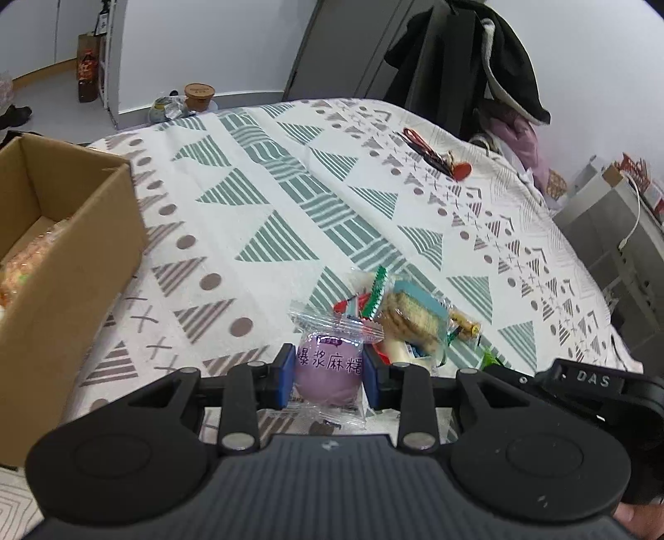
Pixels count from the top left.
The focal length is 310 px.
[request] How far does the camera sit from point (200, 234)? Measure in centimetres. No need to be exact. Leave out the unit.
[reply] 26
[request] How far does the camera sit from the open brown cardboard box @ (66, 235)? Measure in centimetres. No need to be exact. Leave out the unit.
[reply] 12
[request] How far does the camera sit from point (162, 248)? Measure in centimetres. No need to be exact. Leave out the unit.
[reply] 23
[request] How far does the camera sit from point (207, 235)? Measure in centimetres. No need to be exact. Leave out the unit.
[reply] 26
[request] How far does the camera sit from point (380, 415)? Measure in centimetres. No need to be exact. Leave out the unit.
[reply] 20
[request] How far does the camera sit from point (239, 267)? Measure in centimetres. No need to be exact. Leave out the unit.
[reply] 25
